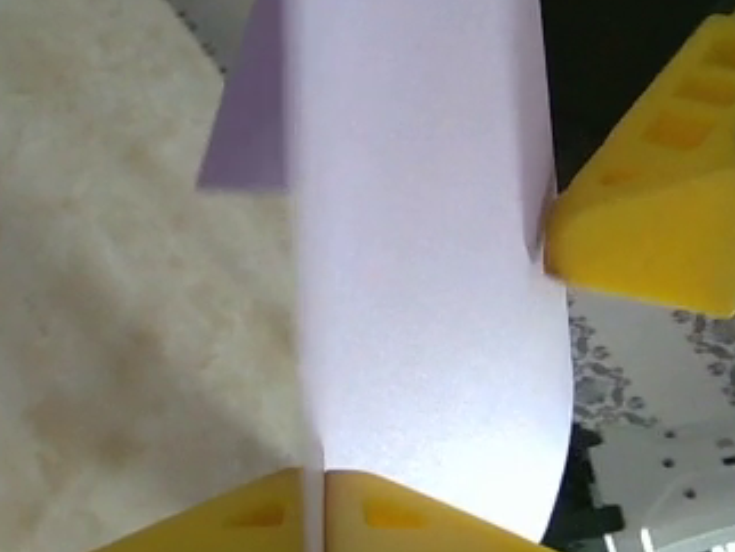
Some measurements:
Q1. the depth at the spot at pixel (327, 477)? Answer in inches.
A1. roughly 3.5 inches

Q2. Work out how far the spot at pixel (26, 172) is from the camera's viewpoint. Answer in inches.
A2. roughly 18.0 inches

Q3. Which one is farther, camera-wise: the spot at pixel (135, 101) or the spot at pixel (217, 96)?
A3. the spot at pixel (217, 96)

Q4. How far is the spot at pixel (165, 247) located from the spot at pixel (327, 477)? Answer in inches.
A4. roughly 18.0 inches

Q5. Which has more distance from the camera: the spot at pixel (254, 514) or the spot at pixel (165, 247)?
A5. the spot at pixel (165, 247)

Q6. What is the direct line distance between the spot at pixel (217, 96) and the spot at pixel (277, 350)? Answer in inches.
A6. roughly 8.3 inches

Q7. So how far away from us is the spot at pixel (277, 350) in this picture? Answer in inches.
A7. roughly 22.8 inches

